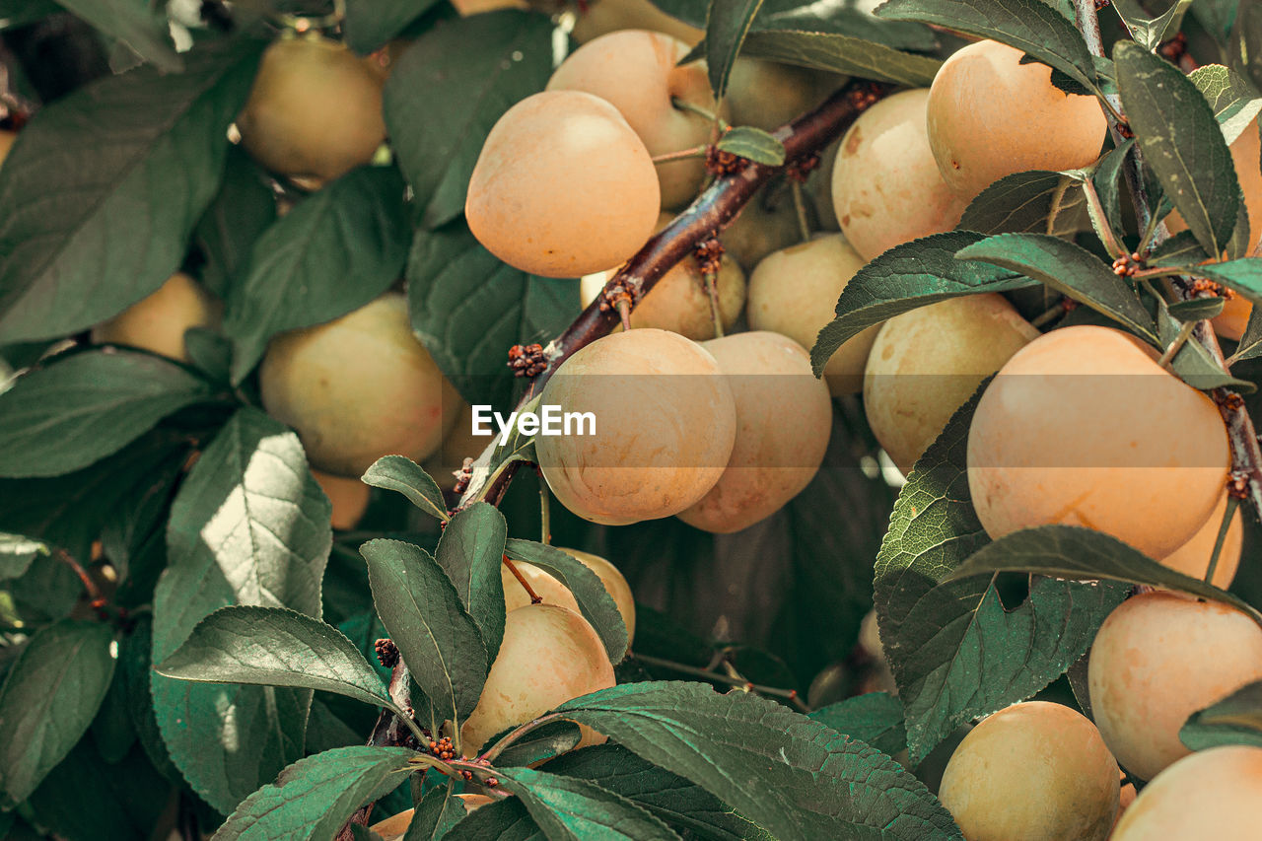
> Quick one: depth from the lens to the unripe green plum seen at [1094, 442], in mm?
About 192mm.
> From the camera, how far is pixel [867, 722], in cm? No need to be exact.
25cm from the camera.
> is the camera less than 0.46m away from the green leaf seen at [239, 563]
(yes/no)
yes
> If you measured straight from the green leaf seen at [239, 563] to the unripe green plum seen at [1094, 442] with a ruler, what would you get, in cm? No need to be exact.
Just about 17cm.
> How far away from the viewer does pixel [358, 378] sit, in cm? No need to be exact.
The camera is 32cm from pixel [358, 378].
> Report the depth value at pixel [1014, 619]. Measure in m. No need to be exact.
Roughly 0.23m.
